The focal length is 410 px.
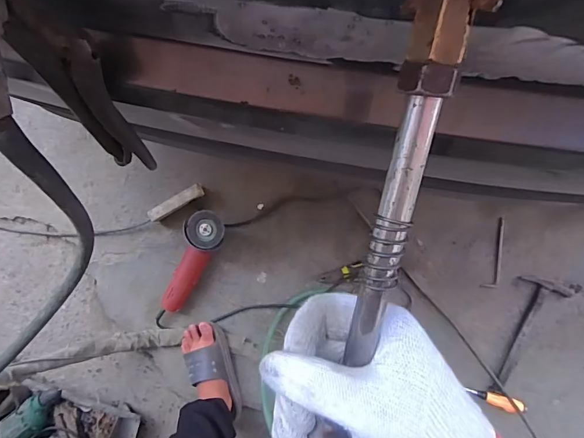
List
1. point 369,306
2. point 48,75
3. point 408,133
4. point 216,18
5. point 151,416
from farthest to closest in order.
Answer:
point 151,416
point 48,75
point 216,18
point 369,306
point 408,133

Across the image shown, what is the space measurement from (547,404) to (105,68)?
1.246m

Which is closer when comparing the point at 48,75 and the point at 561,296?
the point at 48,75

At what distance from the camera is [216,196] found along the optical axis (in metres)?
1.097

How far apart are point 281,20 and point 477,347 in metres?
1.064

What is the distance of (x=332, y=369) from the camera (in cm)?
20.9

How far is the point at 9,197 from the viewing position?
1.039 m

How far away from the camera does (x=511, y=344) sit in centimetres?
109.0

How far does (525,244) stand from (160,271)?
3.027 feet

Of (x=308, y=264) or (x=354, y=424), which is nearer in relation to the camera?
(x=354, y=424)

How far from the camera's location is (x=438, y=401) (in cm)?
21.0

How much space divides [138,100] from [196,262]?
770mm

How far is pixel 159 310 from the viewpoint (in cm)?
108.0

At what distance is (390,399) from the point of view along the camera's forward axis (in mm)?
200

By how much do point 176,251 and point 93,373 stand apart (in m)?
0.431

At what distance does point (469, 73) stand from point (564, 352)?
107.3 cm

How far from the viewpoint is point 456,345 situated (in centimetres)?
110.3

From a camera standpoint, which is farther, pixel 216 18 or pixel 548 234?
pixel 548 234

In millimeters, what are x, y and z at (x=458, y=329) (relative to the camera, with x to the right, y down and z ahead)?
(408, 282, 1098)

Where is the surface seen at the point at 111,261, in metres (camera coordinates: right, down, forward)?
(-0.507, 0.121, 1.078)

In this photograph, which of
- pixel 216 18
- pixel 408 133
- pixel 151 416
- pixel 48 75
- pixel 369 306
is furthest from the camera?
pixel 151 416

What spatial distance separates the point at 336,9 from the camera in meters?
0.220

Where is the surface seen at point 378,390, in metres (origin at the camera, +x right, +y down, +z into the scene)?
(0.040, 0.083, 0.203)
